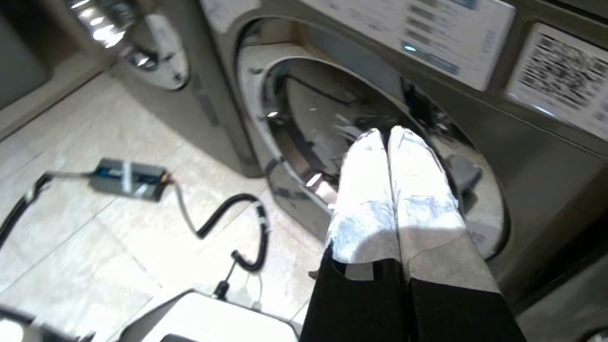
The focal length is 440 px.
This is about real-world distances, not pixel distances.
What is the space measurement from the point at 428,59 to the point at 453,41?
0.04 meters

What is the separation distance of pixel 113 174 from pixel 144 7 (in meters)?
0.64

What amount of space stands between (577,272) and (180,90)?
965mm

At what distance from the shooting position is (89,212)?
4.620 ft

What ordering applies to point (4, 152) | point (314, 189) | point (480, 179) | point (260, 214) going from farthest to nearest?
1. point (4, 152)
2. point (260, 214)
3. point (314, 189)
4. point (480, 179)

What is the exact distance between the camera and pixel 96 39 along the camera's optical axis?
1.31m

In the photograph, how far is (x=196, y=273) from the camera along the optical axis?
1.28m

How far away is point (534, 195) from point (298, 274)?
2.748 feet

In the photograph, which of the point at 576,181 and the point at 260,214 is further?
the point at 260,214

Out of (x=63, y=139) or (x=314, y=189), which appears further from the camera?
(x=63, y=139)

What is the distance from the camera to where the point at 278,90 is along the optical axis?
2.485ft

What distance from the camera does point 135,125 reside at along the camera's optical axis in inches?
59.96

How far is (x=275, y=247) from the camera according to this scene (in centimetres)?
127.8

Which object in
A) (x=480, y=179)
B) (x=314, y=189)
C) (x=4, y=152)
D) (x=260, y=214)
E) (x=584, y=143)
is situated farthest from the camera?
(x=4, y=152)

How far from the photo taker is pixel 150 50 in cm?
109.5

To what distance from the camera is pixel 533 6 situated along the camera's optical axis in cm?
31.5

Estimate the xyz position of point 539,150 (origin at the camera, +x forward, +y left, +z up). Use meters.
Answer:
(0.427, -0.240, 0.021)

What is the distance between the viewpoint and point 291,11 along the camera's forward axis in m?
0.54

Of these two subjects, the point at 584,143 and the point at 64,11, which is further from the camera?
the point at 64,11

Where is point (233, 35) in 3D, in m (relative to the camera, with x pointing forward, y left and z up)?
(0.713, 0.112, 0.218)

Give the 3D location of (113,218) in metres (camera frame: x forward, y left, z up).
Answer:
(1.389, 0.569, -0.142)

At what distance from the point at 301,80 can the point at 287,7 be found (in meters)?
0.16

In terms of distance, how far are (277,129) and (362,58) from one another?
1.214 feet
